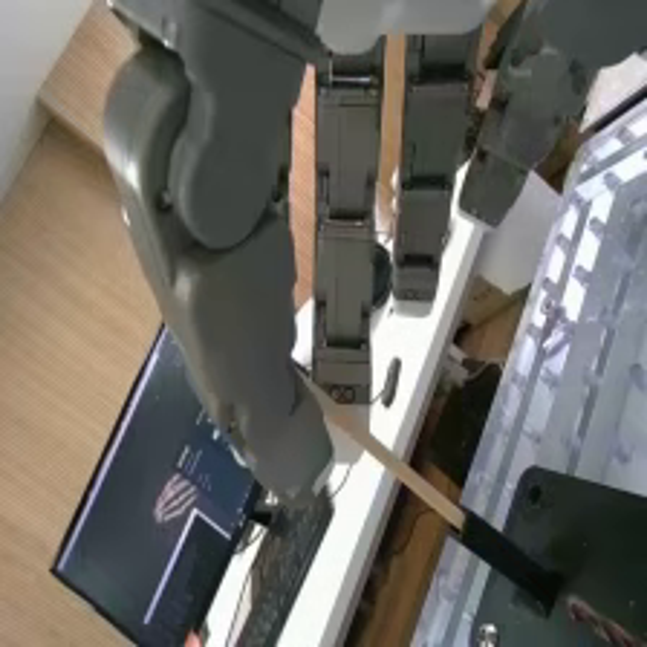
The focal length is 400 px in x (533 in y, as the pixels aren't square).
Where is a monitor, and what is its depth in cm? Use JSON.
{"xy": [137, 506], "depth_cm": 83.7}
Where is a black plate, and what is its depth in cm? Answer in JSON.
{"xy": [579, 521], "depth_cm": 14.9}
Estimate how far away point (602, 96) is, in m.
0.278
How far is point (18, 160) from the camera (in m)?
2.324
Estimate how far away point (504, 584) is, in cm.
17.0
